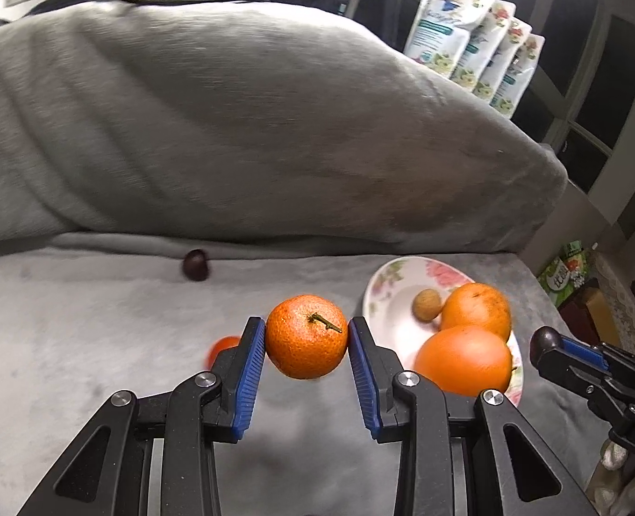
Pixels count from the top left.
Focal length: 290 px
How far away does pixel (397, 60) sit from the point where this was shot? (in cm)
16.8cm

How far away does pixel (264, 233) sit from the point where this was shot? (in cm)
24.2cm

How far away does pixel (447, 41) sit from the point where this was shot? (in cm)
31.4cm

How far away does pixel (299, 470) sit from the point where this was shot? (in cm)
13.8cm

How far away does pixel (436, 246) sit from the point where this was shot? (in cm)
34.5cm

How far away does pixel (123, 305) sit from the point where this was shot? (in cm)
17.1cm

